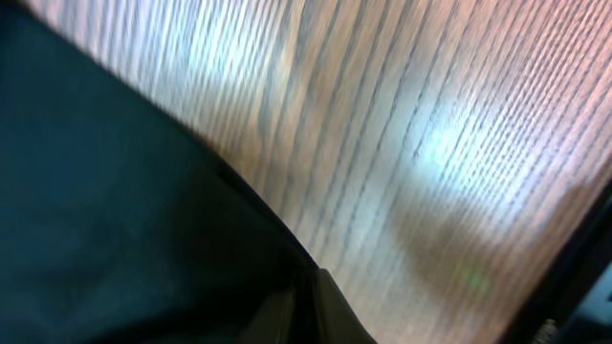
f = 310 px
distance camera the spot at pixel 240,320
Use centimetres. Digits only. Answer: 19.2
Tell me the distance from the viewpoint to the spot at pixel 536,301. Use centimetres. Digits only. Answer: 18.9
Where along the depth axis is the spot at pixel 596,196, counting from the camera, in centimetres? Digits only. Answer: 18.2
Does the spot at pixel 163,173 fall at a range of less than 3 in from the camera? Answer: nope
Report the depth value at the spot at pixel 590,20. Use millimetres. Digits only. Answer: 151
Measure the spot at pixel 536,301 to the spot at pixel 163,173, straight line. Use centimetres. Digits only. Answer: 23.1
